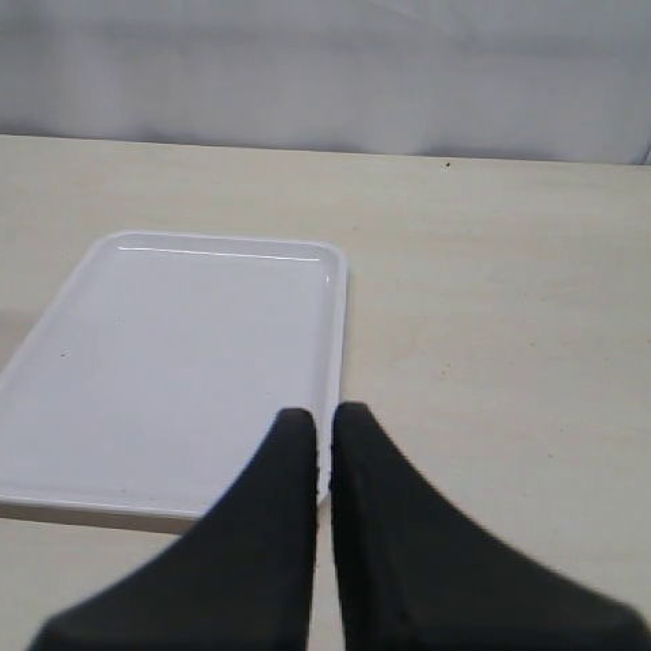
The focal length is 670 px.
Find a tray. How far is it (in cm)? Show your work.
Pixel: (152, 379)
Edges: (9, 363), (338, 386)
Apparent size = √((338 − 9)² + (386 − 363)²) = 330 px
Real size ≈ 20.5 cm
Distance from the camera = focal length × real size ÷ apparent size = 670 × 20.5 ÷ 330 = 41.6 cm
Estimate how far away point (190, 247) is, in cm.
55.2
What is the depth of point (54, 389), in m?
0.408
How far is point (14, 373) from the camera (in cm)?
41.3
